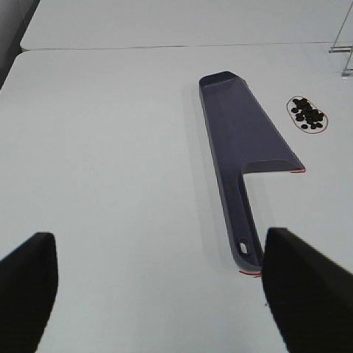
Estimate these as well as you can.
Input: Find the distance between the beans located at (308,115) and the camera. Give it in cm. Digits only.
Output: 53.6
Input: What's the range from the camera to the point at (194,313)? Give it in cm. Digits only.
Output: 35.9
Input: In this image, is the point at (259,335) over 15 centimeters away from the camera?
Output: yep
